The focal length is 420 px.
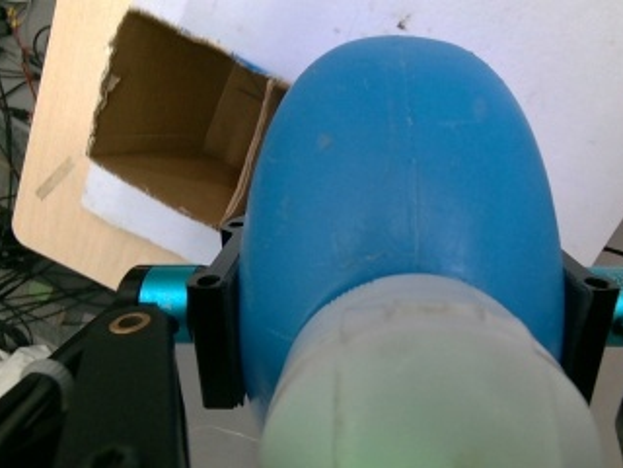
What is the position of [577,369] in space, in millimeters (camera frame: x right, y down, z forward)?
(54, 27, 81)

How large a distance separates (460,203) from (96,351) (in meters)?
0.064

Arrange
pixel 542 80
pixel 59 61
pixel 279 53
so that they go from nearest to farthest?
pixel 542 80, pixel 279 53, pixel 59 61

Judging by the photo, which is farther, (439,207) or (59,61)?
(59,61)

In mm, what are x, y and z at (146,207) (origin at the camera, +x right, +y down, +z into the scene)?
(-176, -28, 470)

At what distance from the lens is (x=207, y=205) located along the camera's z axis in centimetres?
30.1

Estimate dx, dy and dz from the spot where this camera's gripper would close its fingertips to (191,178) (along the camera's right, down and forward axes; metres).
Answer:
(-0.111, -0.051, 0.224)

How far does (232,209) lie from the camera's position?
0.271 m

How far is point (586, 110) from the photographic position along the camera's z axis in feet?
1.155

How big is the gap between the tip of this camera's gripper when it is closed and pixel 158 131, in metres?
0.284

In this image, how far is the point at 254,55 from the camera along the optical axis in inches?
15.95

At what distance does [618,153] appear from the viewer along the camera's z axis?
0.355 m

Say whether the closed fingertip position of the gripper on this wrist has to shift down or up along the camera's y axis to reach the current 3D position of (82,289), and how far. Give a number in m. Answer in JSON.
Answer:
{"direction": "down", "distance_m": 0.144}

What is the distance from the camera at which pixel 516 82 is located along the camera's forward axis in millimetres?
360

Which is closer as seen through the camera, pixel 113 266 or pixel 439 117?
pixel 439 117

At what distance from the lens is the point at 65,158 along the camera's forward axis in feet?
1.610

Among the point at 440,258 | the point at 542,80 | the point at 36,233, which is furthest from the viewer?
the point at 36,233

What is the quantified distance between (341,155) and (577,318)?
5.6cm

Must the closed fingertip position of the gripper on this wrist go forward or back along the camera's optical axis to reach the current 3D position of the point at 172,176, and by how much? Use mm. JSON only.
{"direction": "forward", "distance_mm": 211}

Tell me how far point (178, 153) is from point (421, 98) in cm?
33.1

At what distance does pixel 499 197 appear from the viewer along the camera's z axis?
0.075m

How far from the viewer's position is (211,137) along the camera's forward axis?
16.82 inches

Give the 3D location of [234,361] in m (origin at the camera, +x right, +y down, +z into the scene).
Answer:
(-0.015, 0.026, 0.087)

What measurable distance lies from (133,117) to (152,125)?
0.026 m

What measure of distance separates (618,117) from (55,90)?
0.562m

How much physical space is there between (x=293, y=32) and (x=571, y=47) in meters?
0.245
